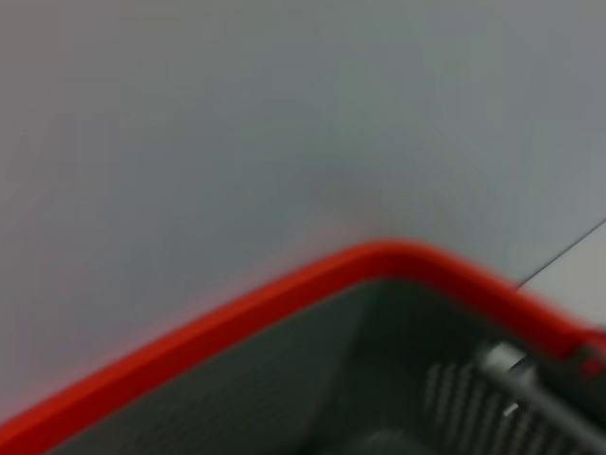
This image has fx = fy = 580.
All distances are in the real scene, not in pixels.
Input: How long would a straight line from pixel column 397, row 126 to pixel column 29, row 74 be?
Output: About 18.8 cm.
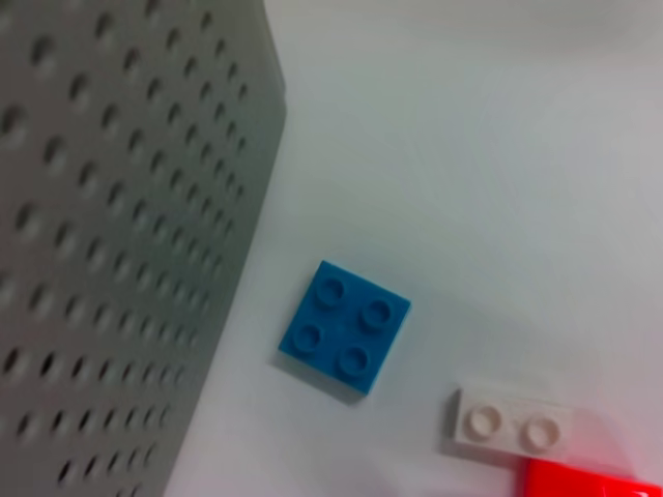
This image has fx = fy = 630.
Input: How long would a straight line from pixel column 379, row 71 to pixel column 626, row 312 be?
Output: About 11.1 cm.
